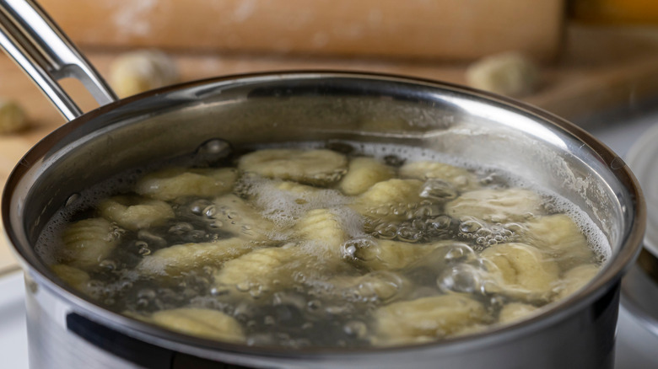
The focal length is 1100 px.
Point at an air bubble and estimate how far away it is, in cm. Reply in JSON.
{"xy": [462, 280], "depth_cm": 31.6}
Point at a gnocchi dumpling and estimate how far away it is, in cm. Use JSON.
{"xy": [192, 256], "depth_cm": 32.4}
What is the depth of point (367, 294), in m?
0.306
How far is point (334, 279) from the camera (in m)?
0.315
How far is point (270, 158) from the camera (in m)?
0.393
